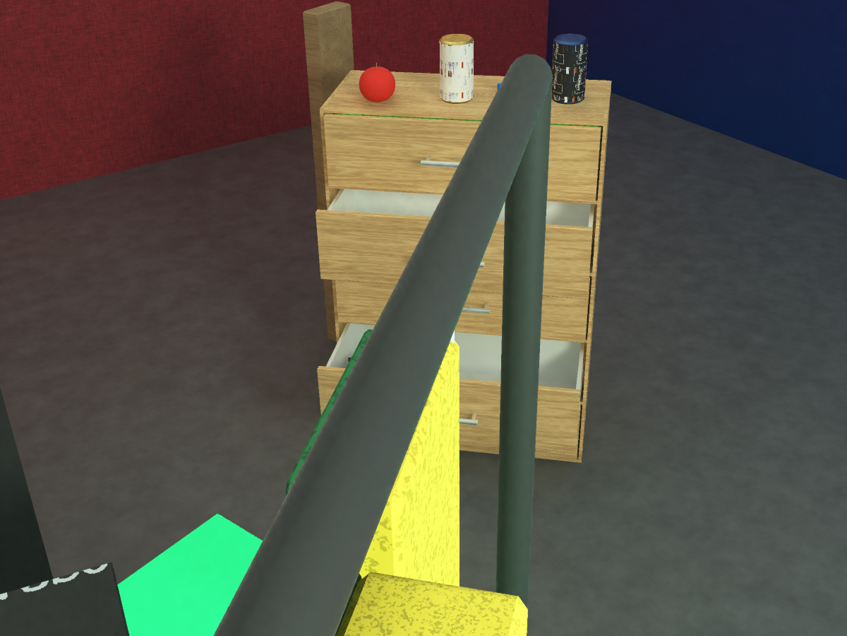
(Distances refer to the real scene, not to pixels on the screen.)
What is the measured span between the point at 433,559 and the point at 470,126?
1731mm

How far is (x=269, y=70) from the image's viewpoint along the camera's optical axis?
13.241ft

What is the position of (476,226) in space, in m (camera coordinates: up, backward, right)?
(0.025, -0.278, 0.014)

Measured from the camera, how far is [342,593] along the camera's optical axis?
0.169 metres

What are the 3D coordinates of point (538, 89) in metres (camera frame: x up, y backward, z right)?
(0.084, -0.379, 0.043)

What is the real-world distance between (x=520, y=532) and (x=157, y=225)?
3.106 metres

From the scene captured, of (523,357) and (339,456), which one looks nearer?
(339,456)

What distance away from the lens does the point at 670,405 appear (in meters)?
2.511

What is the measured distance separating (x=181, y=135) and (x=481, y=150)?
3800mm

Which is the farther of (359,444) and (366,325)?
(366,325)

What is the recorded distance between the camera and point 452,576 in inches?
12.88

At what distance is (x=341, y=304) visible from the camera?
2222 mm

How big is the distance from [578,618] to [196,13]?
2733mm

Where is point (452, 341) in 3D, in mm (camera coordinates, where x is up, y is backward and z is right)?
(-7, -292, 8)

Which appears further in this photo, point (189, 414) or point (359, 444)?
point (189, 414)

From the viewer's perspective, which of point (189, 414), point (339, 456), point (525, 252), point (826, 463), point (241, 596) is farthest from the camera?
point (189, 414)

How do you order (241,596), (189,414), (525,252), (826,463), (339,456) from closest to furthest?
1. (241,596)
2. (339,456)
3. (525,252)
4. (826,463)
5. (189,414)

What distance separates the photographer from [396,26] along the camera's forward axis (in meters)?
4.283

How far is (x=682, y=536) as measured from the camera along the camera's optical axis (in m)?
2.120

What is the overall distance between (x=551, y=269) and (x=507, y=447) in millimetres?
1500

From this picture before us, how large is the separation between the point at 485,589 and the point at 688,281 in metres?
1.390

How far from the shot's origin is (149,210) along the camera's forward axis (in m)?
3.553

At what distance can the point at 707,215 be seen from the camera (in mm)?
3430
